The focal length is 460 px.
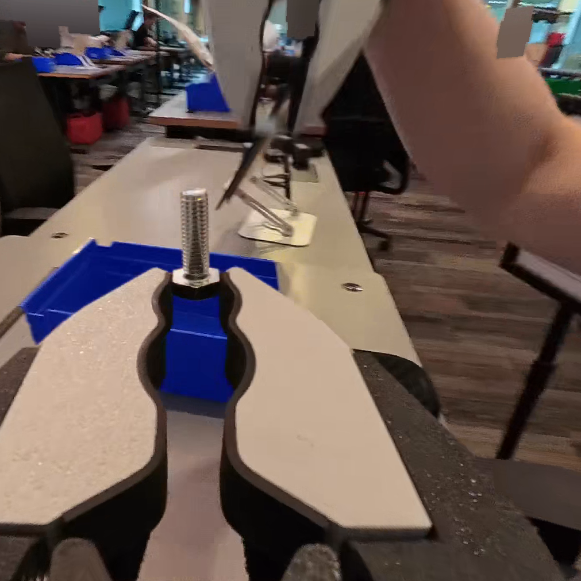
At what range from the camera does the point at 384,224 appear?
131.67 inches

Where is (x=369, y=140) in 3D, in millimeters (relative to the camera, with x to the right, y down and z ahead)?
(331, -684, 2258)

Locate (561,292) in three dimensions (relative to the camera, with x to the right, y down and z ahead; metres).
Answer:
(0.438, 0.007, 0.885)

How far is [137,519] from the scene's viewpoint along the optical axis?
67mm

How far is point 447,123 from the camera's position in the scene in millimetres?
359

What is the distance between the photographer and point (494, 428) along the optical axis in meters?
1.68

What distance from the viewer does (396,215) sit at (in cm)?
355.2

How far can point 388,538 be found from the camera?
0.215 feet

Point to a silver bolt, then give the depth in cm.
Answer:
[194, 236], 12.4 cm

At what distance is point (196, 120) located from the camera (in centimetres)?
191.5

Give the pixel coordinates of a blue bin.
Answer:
(103, 283)

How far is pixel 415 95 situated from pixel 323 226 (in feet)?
2.85

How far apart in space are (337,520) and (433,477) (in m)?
0.02

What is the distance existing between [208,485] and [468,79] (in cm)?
39.4

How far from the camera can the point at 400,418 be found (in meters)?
0.09
